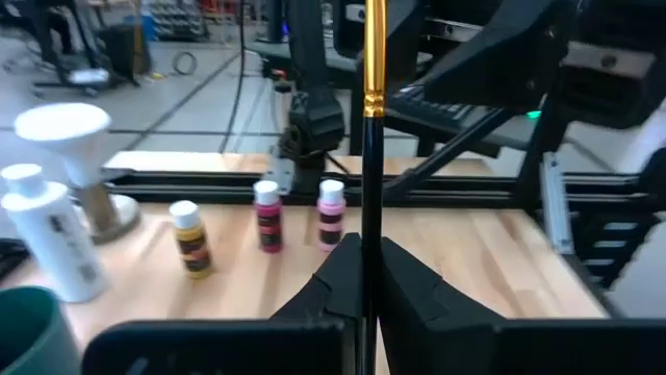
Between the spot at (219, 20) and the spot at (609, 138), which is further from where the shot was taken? The spot at (219, 20) is further away.
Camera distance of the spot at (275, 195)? Looks like 42.1 centimeters.
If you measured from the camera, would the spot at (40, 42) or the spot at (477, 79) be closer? The spot at (477, 79), by the look of it.
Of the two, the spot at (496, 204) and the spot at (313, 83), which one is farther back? The spot at (496, 204) is further.
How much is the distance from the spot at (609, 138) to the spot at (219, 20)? Best guess: 518.9 centimeters.
